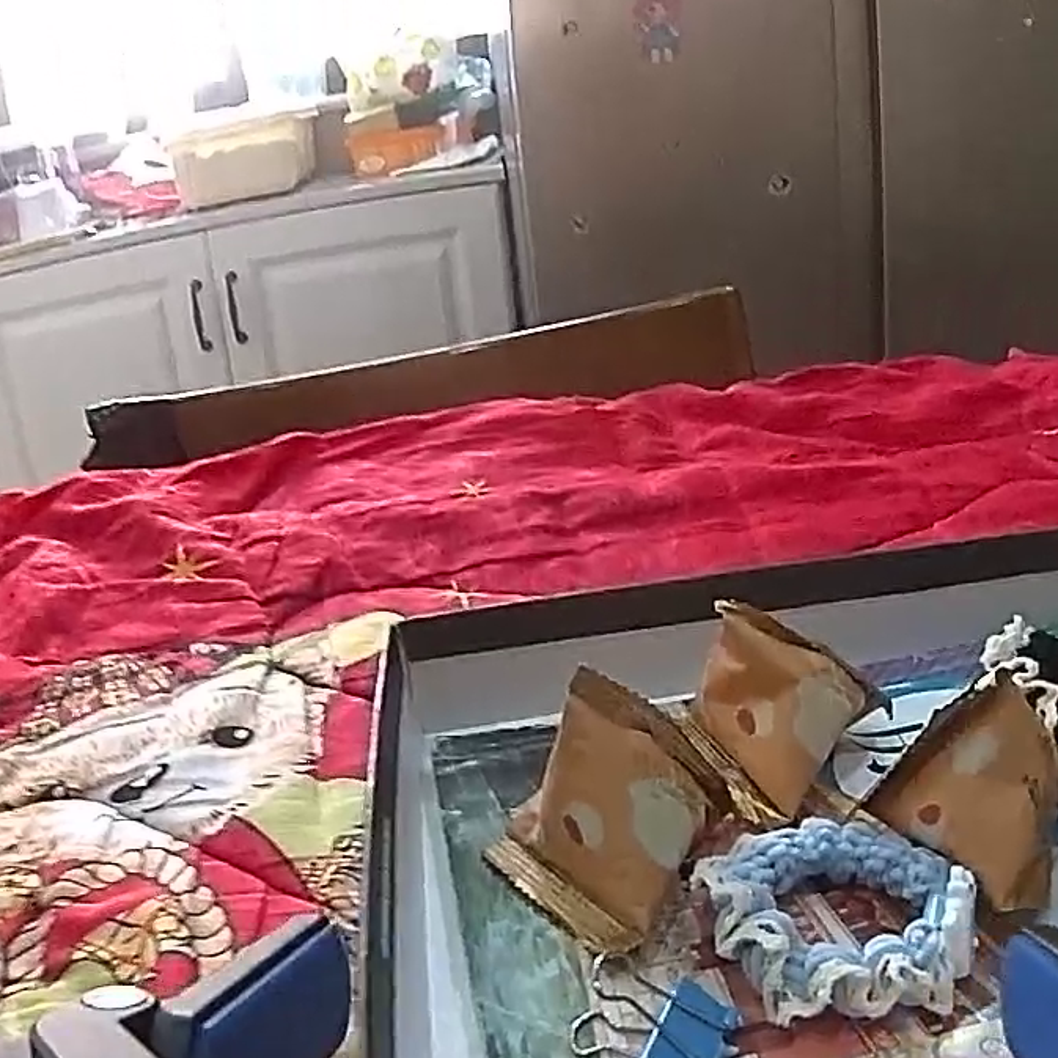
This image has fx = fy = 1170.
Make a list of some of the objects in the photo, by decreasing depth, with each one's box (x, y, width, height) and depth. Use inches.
1. white cabinet: [204, 186, 310, 196]; 66.0 in
2. wooden chair: [83, 288, 670, 182]; 30.8 in
3. brown snack packet: [689, 602, 193, 222]; 12.0 in
4. brown snack packet: [486, 667, 231, 286]; 10.5 in
5. blue scrunchie: [692, 817, 286, 208]; 9.4 in

